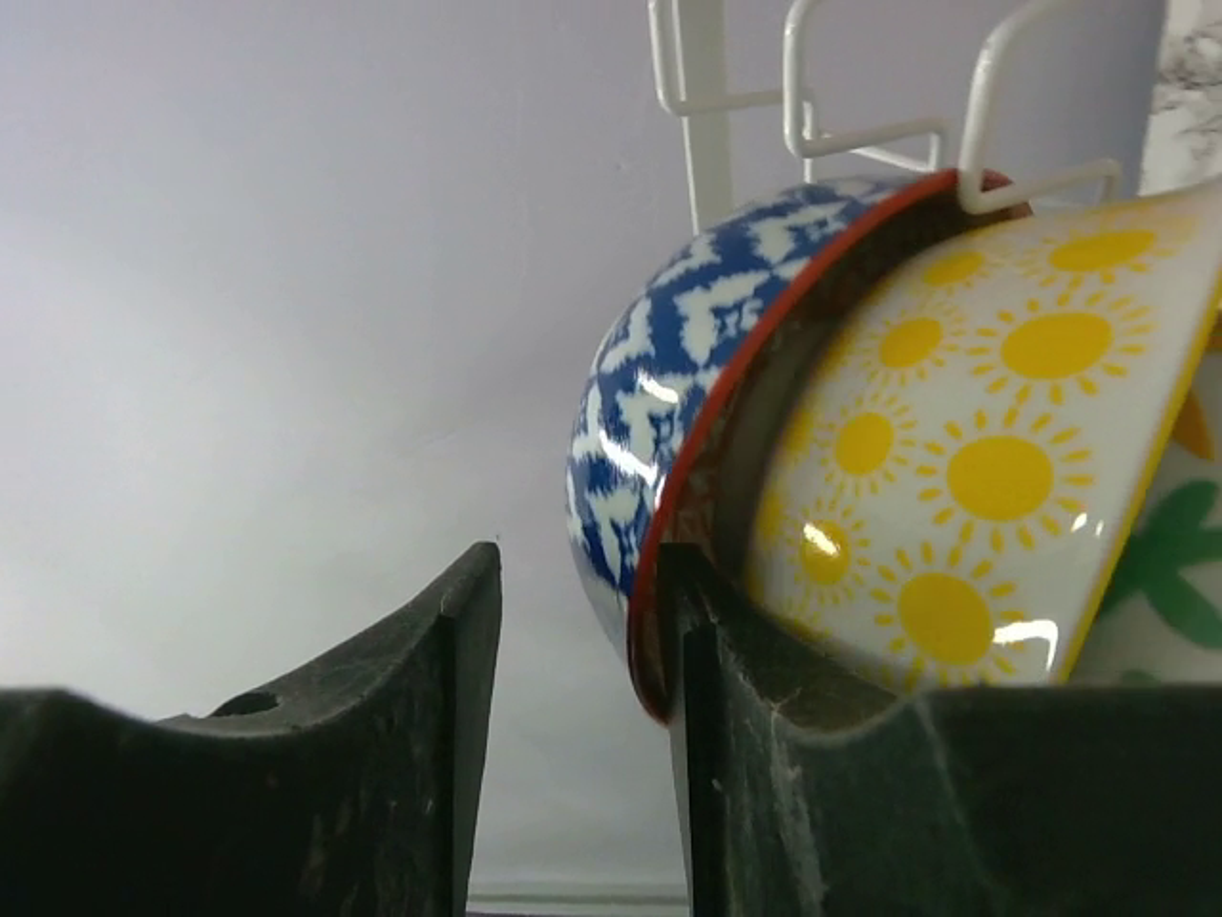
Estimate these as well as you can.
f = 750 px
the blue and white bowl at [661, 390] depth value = 116 millimeters.
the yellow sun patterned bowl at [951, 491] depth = 84 millimeters.
